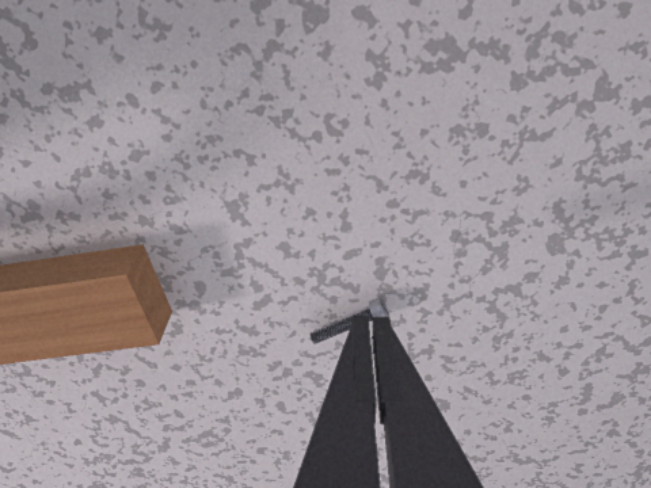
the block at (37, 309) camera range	7.2 inches.
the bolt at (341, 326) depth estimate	7.8 inches.
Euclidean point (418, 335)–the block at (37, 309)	5.4 inches.
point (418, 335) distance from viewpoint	8.2 inches.
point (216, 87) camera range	6.2 inches.
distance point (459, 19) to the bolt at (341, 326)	4.4 inches.
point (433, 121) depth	6.4 inches.
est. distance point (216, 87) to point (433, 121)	2.6 inches.
